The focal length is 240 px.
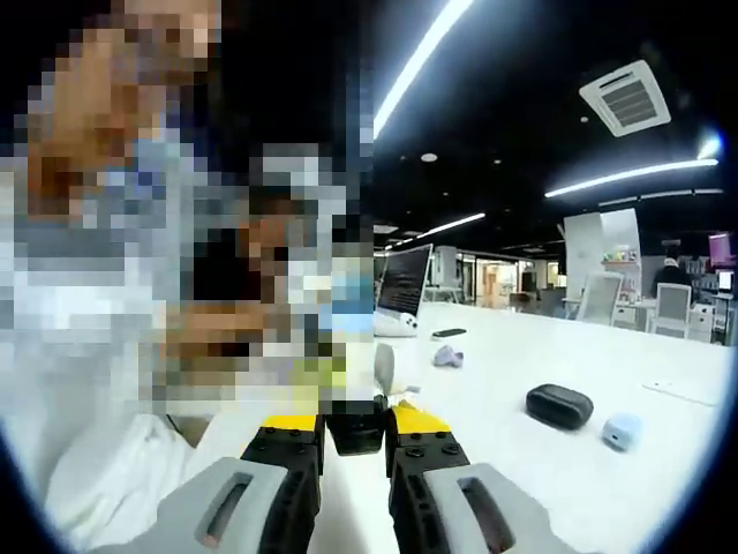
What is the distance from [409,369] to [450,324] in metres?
0.473

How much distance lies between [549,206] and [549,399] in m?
4.883

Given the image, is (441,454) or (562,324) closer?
(441,454)

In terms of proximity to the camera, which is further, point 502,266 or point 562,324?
point 502,266

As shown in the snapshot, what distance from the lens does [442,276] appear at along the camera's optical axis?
5.003 m

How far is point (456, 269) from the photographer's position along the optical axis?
16.247ft

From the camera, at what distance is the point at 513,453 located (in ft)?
0.489

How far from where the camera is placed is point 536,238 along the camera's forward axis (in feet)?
14.267

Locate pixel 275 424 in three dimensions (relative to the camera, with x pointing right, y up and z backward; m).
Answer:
(-0.033, -0.051, -0.081)

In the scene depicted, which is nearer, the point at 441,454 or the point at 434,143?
the point at 441,454

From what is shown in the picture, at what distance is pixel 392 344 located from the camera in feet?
1.870

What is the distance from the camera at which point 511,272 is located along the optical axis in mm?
4739

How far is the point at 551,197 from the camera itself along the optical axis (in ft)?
9.923

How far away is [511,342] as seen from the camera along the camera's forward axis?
0.532 m

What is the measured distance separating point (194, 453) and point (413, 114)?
113.44 inches

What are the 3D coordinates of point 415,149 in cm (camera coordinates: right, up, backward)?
(72.3, 183.3, -268.8)

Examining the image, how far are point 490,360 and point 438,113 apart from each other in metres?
2.597
